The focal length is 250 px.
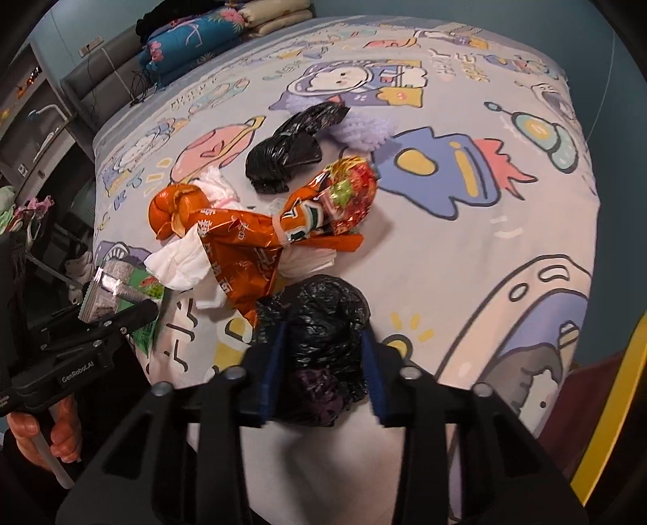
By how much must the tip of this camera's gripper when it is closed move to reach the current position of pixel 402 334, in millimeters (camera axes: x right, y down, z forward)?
(49, 9, 19)

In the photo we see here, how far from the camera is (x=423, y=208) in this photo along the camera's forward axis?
19.3cm

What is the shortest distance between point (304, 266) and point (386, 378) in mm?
107

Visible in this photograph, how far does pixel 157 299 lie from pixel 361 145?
23.5cm

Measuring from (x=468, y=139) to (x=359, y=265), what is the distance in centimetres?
20.9

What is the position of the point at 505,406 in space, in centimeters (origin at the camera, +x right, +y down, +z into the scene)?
(5.6, 4.5, 5.1)

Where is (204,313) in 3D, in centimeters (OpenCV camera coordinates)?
(-9.5, 4.1, 18.1)

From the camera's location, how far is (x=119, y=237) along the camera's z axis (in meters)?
0.27

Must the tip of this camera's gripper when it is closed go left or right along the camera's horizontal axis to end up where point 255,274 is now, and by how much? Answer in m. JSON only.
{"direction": "left", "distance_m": 0.043}

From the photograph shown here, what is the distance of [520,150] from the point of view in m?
0.20

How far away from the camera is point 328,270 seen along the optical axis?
0.18m

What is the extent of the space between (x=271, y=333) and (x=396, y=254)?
111 millimetres

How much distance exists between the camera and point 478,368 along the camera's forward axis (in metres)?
0.12

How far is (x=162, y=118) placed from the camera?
54.3 cm

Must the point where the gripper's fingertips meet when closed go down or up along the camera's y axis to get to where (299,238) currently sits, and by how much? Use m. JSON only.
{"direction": "up", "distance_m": 0.051}

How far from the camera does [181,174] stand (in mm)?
308

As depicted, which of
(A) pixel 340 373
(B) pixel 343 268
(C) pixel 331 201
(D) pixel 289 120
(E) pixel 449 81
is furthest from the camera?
(E) pixel 449 81

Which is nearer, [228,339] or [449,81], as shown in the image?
[228,339]

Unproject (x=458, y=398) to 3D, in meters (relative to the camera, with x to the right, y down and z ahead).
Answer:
(0.045, 0.045, 0.065)

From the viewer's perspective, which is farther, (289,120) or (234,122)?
(234,122)

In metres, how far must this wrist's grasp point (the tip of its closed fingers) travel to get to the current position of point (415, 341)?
0.06

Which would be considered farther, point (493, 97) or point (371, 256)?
point (493, 97)

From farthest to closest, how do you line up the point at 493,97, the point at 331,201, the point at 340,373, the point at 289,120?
the point at 493,97 > the point at 289,120 > the point at 331,201 > the point at 340,373

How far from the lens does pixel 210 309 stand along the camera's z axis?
0.18 meters

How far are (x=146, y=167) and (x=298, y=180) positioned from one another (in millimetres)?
358

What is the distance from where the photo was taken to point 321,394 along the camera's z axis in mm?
106

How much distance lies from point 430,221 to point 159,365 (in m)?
0.26
